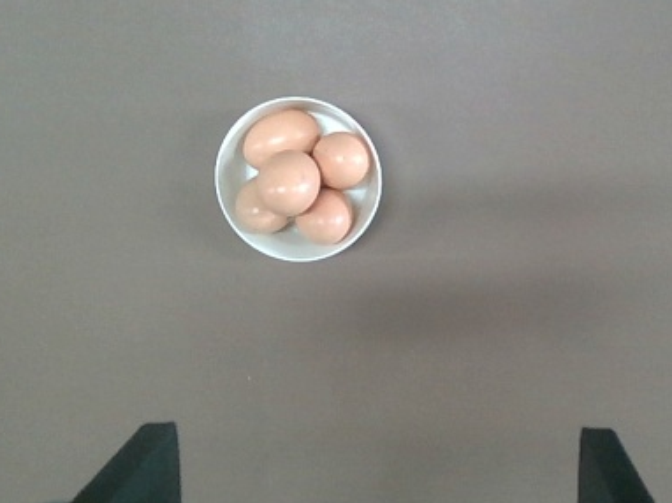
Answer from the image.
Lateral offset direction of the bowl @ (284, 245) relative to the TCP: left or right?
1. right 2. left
2.
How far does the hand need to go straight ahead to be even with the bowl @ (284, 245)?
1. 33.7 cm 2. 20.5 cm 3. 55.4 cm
1.
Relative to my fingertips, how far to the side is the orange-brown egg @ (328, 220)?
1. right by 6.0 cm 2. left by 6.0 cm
2.
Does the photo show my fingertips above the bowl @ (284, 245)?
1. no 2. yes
1.
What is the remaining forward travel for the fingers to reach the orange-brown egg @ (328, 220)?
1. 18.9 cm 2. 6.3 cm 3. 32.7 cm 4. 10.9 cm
3.
